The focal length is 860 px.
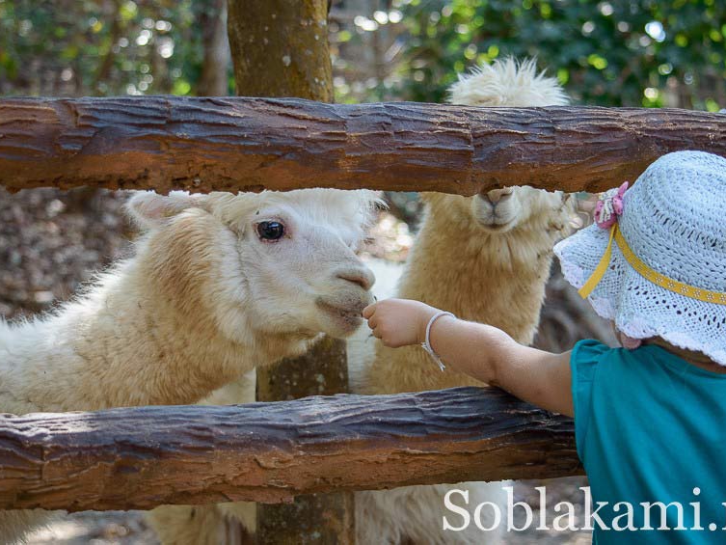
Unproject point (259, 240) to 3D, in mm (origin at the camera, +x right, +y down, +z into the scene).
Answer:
(-367, -113, 3073)

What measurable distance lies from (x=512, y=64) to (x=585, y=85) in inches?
116

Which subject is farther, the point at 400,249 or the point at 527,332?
the point at 400,249

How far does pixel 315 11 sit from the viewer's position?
344 cm

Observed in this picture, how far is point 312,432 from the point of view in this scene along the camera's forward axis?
204 centimetres

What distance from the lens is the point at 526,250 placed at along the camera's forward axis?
11.8ft

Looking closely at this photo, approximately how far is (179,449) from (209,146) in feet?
2.38

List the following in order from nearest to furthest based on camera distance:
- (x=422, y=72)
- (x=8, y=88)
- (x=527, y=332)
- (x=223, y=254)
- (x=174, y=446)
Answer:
(x=174, y=446) → (x=223, y=254) → (x=527, y=332) → (x=422, y=72) → (x=8, y=88)

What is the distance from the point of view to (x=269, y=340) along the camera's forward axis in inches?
121

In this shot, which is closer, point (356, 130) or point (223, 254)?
point (356, 130)

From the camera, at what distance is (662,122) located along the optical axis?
8.33 ft

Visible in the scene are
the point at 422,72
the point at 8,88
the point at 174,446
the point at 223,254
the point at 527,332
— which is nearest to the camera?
the point at 174,446

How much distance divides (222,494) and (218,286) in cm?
112

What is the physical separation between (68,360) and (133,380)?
256mm

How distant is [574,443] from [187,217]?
1.63 m

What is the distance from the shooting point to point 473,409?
2.20m

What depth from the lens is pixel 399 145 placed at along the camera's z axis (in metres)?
2.26

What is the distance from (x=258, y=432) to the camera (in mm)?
2015

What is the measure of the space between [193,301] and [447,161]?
1184 mm

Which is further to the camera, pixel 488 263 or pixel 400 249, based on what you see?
pixel 400 249

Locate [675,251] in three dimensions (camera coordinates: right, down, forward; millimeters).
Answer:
(647, -44, 1781)

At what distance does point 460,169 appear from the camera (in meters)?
2.33

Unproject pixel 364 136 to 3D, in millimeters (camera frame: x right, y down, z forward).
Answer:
(5, -351, 2227)
